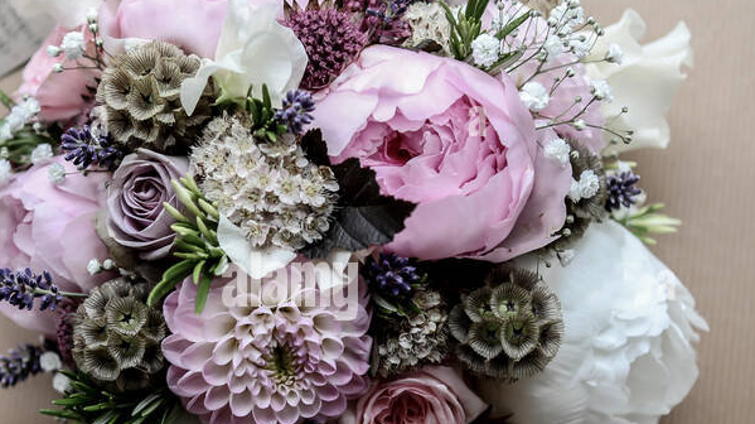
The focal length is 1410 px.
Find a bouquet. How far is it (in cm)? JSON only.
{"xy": [328, 230], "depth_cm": 51.2}
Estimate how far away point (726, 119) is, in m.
0.66
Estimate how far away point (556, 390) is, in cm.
54.3
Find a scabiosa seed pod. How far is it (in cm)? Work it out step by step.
Pixel: (507, 326)
Opposite edges: (459, 357), (556, 295)
Size in pixels = sqrt((556 - 459)^2 + (357 - 295)^2) = 115 px
Actual size ≈ 4.2 cm
Depth = focal length * actual size / size in pixels = 1410 * 4.2 / 115 = 51.5 cm
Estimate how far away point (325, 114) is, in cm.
50.6
